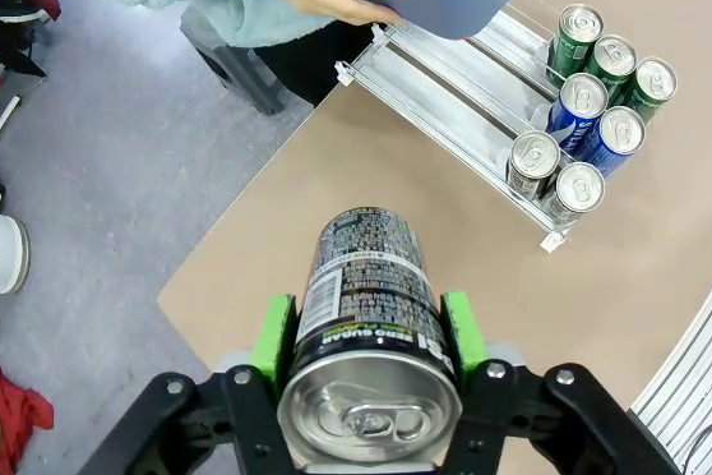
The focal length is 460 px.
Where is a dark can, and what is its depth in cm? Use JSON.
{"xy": [370, 396], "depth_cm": 10.3}
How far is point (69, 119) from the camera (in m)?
1.925
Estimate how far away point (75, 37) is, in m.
2.078
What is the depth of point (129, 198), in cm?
172.2
